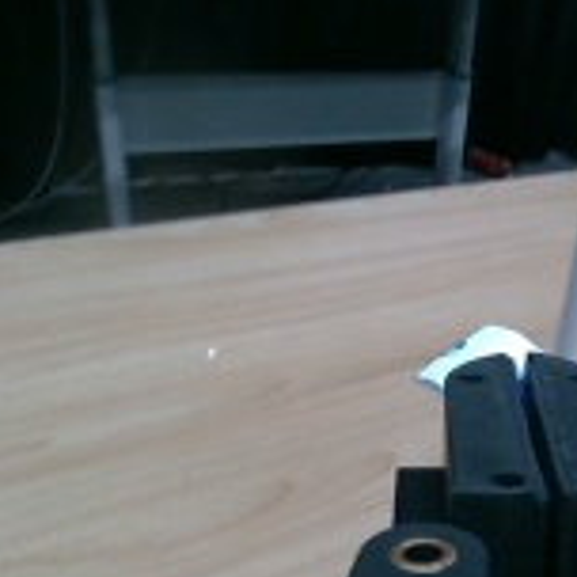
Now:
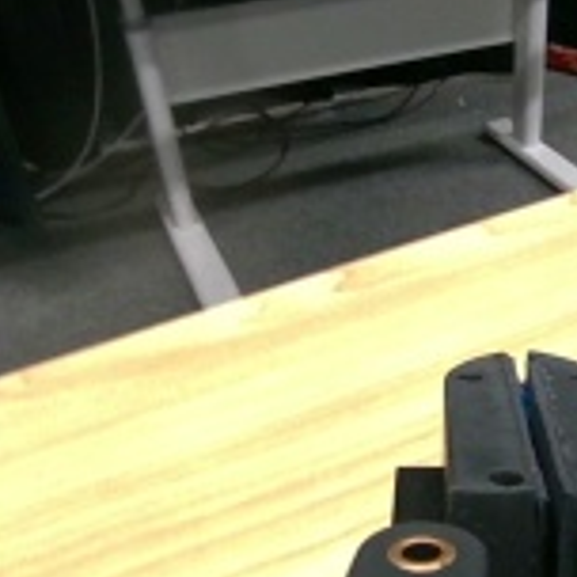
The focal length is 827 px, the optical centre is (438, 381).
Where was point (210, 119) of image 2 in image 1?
[157, 176]
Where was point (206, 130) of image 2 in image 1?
[152, 186]
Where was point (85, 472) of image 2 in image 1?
[96, 288]
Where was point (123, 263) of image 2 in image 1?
hidden
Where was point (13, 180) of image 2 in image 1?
out of view
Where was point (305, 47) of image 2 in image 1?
[253, 119]
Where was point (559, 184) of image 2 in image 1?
hidden
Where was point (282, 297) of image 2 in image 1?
[230, 221]
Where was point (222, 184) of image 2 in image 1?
hidden
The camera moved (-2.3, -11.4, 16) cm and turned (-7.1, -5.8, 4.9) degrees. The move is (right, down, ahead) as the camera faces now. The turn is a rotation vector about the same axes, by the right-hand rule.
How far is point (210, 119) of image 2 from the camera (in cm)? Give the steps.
In image 1: (157, 176)
Lens distortion: small
Corrected for the turn = (157, 176) rotated by (7.1, 5.8, -4.9) degrees = (218, 93)
Shift in y = 93 - 119 = -26 px
Pixels from centre = 93 - 381 = -288 px
Depth = (focal length * move down - pixels from centre * move ahead) / shift = (827 * (-11.4) - (-288) * 16) / (-26) = (-9427.8 - (-4608)) / (-26) = -4819.8 / (-26) = 185.4 cm
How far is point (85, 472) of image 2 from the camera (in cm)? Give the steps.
In image 1: (96, 288)
Lens distortion: small
Corrected for the turn = (96, 288) rotated by (7.1, 5.8, -4.9) degrees = (174, 213)
Shift in y = 213 - 472 = -259 px
Pixels from centre = 213 - 381 = -168 px
Depth = (focal length * move down - pixels from centre * move ahead) / shift = (827 * (-11.4) - (-168) * 16) / (-259) = (-9427.8 - (-2688)) / (-259) = -6739.8 / (-259) = 26.0 cm
